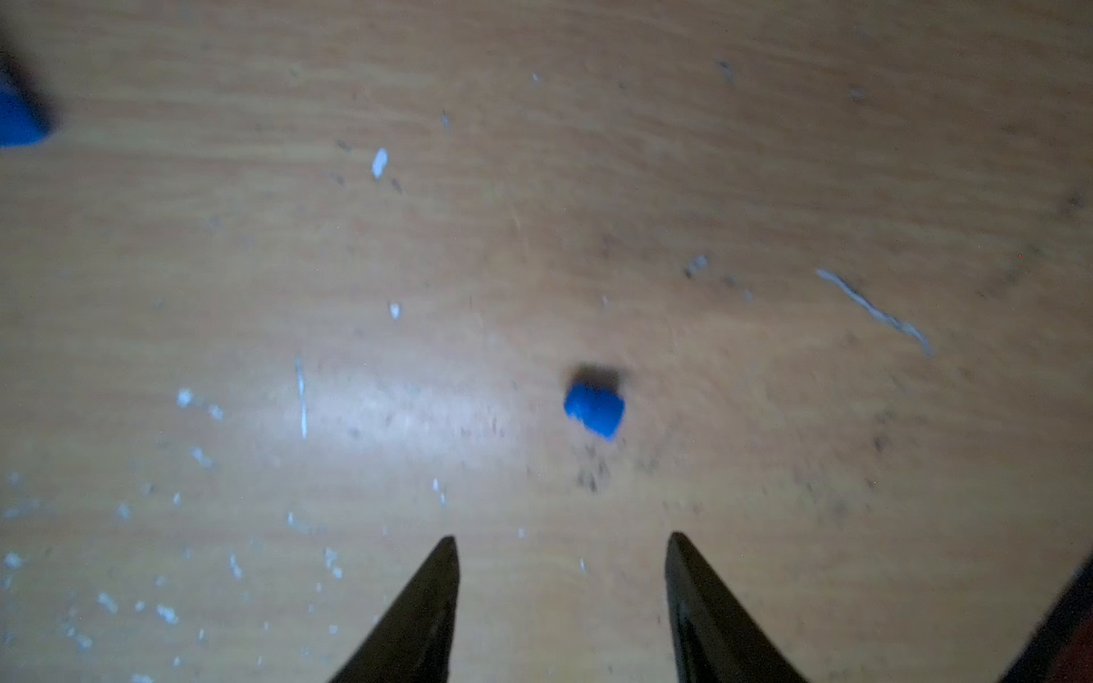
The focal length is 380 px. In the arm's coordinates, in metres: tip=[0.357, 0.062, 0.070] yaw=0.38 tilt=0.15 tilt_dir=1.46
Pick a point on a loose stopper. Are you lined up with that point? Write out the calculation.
Loose stopper: at (593, 408)
Where the gripper would land: (545, 422)
Error right in the picture ≈ 0.016 m
Error up in the picture ≈ 0.011 m
Picture right, in the arm's axes = (cos(yaw), sin(yaw)) = (cos(0.38), sin(0.38)) = (0.929, 0.371)
Picture up, in the arm's axes = (-sin(yaw), cos(yaw)) = (-0.371, 0.929)
Move = error right × picture right + error up × picture up = 0.016 × (0.929, 0.371) + 0.011 × (-0.371, 0.929) = (0.011, 0.016) m
Goal = tip + move = (0.357, 0.062) + (0.011, 0.016) = (0.368, 0.078) m
Length of the move = √(0.011² + 0.016²) = 0.019 m
Lined up (within 0.02 m)? 0.019 < 0.02, so yes
